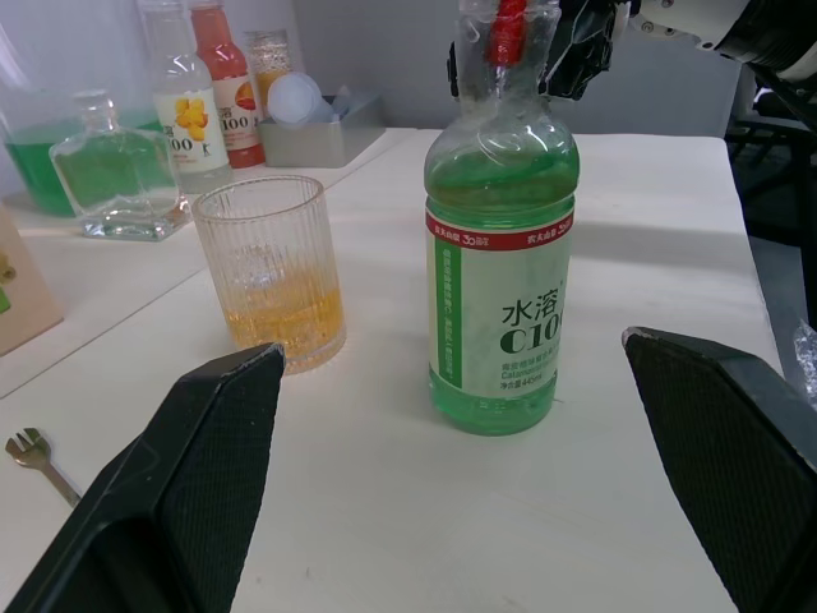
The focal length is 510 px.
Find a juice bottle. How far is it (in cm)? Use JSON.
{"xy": [503, 166], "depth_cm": 17.8}
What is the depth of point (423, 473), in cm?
21.5
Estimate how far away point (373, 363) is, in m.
0.286
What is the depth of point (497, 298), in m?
0.197
